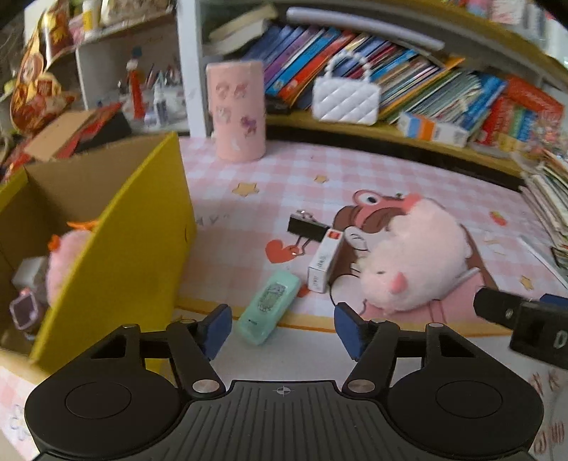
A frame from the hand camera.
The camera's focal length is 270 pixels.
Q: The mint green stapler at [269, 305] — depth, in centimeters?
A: I'd say 20.5cm.
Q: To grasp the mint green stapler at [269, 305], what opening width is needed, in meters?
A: The mint green stapler at [269, 305]: about 0.027m.
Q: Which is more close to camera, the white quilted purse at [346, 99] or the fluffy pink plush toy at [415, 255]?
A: The fluffy pink plush toy.
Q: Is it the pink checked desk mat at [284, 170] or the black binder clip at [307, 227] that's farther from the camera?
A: That would be the pink checked desk mat.
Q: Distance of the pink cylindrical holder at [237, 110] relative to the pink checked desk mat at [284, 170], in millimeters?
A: roughly 119mm
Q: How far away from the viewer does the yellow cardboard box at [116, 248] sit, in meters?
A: Around 0.131m.
